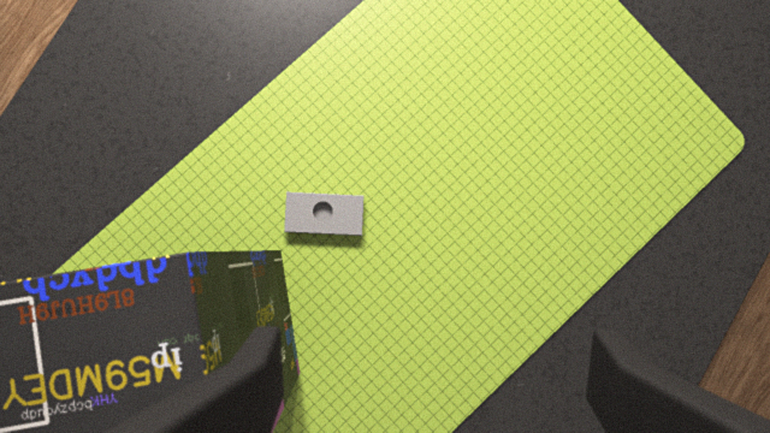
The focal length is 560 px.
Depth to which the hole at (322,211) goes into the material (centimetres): 0.6
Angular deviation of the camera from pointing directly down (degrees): 4
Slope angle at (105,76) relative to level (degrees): 0
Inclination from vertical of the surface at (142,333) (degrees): 90
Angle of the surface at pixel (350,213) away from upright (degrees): 90
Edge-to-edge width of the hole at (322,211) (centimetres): 1.6
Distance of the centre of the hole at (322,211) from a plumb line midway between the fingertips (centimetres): 7.3
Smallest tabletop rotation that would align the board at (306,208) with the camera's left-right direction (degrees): 3
